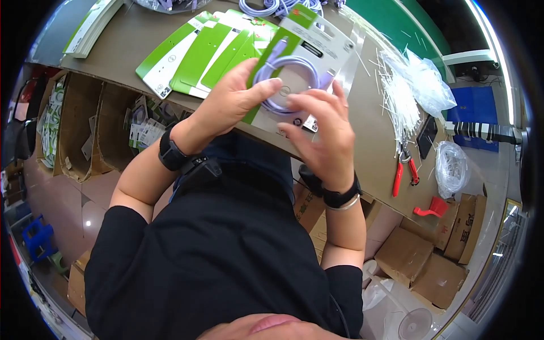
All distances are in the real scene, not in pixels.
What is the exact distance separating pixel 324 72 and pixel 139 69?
312mm

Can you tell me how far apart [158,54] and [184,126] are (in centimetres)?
18.2

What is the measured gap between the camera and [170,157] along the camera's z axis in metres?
0.198

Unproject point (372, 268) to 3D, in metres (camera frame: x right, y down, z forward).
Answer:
(1.119, 1.019, 1.401)

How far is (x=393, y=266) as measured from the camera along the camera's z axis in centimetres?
113.8

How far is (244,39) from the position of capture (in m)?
0.235

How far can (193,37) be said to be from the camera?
21.8 centimetres

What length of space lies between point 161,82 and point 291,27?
0.222 meters

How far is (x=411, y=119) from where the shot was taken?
32.0 cm

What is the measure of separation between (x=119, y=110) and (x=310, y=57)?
789 millimetres

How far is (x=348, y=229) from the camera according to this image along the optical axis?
0.898 ft

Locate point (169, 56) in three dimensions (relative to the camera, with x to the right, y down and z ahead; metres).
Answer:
(-0.173, -0.204, 0.217)

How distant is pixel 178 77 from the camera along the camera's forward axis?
0.749 ft

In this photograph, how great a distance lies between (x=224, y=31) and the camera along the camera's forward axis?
22.3 centimetres

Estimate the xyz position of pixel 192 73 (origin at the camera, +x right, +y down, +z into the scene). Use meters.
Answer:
(-0.123, -0.162, 0.230)

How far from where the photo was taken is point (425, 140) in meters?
0.357
